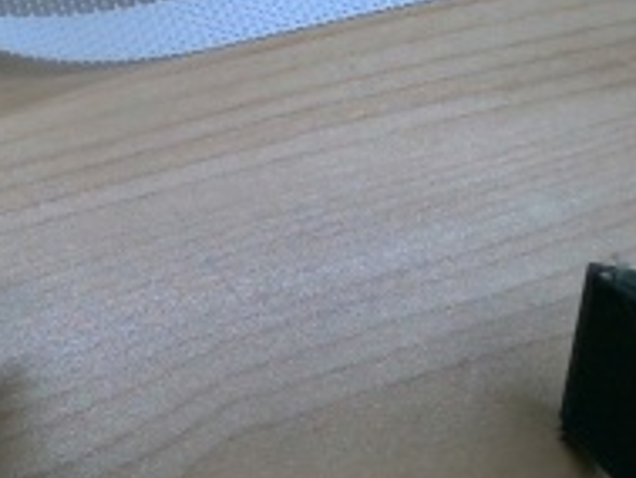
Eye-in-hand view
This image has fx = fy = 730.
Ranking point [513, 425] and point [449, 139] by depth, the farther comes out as point [449, 139].
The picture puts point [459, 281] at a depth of 116 mm.
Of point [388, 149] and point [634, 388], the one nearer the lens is point [634, 388].
